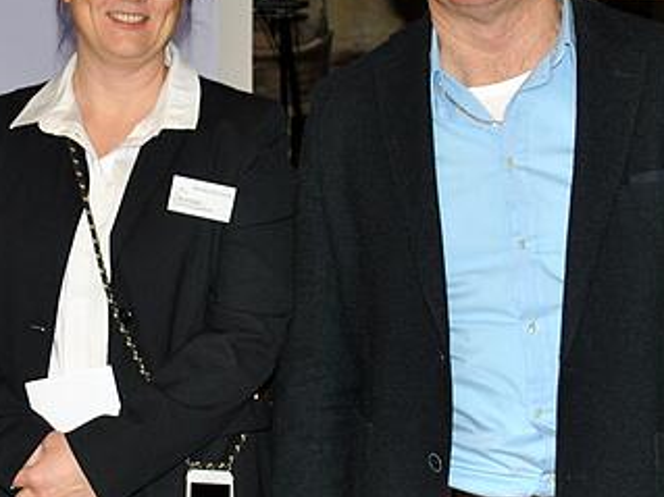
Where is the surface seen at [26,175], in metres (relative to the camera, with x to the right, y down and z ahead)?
(-0.42, -0.10, 2.25)

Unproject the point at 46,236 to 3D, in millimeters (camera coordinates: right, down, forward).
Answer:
(-387, -17, 2197)

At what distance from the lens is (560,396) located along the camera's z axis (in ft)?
6.40

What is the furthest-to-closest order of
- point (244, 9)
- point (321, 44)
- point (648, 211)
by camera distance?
point (321, 44) > point (244, 9) > point (648, 211)

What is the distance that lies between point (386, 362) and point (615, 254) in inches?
12.0

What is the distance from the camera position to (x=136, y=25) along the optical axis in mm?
2185

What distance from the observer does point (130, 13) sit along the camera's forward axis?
2173 mm

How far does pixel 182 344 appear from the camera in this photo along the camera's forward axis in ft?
7.14

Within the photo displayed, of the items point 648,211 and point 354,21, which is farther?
point 354,21

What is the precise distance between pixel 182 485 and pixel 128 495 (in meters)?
0.10

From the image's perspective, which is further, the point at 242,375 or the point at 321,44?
the point at 321,44

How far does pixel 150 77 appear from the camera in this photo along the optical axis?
2277 millimetres

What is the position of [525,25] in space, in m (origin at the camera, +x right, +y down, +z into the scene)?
(0.23, -0.27, 2.01)

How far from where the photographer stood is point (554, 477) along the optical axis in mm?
1979

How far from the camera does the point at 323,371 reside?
2065 mm

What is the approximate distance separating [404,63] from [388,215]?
21cm

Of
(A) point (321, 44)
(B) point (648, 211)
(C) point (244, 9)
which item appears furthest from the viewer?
(A) point (321, 44)

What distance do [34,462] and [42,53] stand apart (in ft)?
7.62

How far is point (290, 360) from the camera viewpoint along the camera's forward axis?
6.83 feet

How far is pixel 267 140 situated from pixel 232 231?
0.15 metres

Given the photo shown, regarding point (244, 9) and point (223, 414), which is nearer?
point (223, 414)

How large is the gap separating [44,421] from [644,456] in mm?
773

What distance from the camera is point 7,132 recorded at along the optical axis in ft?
7.52
